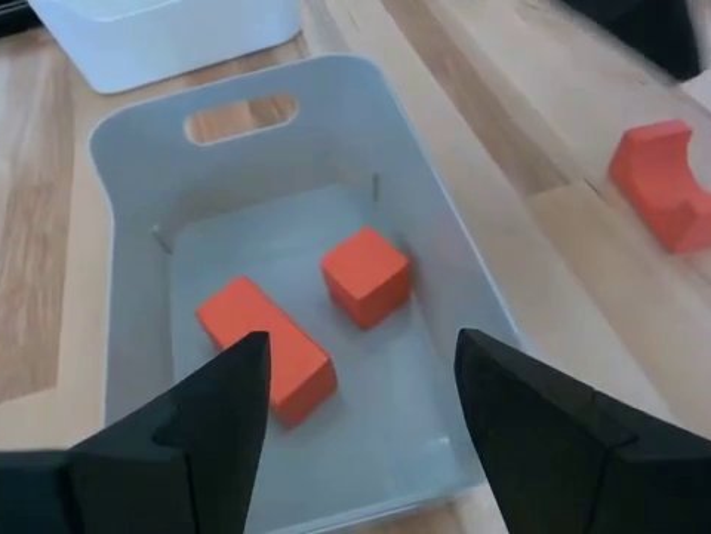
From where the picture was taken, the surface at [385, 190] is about 0.250 m away.
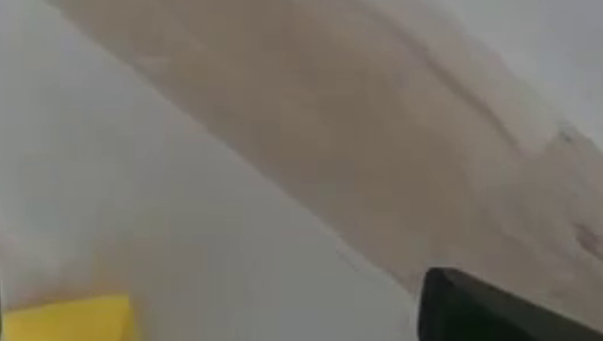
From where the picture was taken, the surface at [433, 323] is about 0.108 m away.
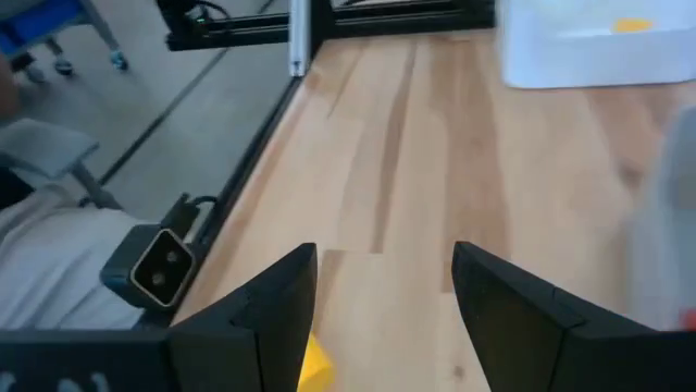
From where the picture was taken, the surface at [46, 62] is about 2.641 m away.
